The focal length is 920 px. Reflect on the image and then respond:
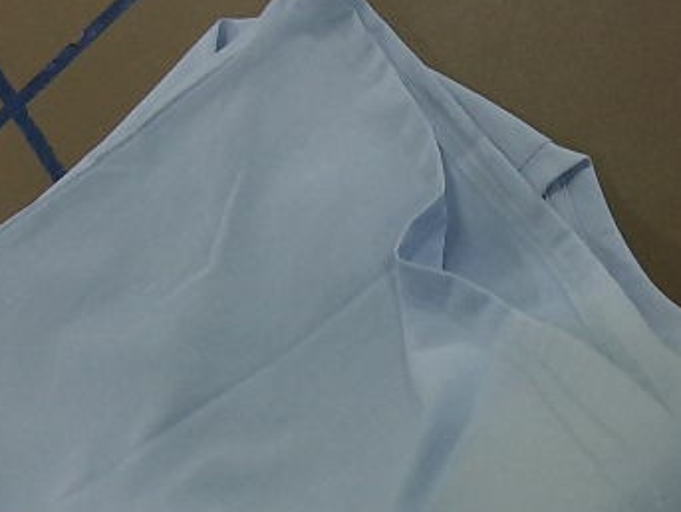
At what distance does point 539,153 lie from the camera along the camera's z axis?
406mm

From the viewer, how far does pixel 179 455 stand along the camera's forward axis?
410mm

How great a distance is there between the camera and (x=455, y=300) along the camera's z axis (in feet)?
1.237

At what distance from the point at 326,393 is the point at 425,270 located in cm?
6.7

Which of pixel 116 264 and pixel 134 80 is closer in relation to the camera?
pixel 116 264

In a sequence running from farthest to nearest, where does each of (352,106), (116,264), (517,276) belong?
(116,264), (352,106), (517,276)

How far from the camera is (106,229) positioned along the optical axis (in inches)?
18.58

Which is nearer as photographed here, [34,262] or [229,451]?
[229,451]

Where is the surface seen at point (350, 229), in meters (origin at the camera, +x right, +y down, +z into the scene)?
(0.005, -0.012, 0.408)

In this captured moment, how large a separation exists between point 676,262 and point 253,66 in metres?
0.225

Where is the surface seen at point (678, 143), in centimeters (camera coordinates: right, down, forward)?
(15.0, -5.0, 40.0)

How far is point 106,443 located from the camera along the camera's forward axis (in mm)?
434

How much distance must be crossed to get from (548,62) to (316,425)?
20.0 cm

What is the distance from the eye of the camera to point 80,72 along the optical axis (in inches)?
20.91

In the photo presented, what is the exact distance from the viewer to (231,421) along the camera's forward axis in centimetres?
40.3

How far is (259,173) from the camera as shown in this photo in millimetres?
440

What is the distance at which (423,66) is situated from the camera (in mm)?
435

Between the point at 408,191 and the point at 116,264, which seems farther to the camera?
the point at 116,264

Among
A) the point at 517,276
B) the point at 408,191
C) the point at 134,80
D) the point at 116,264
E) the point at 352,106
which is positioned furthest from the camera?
the point at 134,80

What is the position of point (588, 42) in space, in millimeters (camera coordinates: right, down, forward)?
(116, -100, 425)

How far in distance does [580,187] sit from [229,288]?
16.4 cm

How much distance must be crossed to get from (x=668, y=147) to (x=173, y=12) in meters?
0.276

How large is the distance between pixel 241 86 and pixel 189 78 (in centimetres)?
3.3
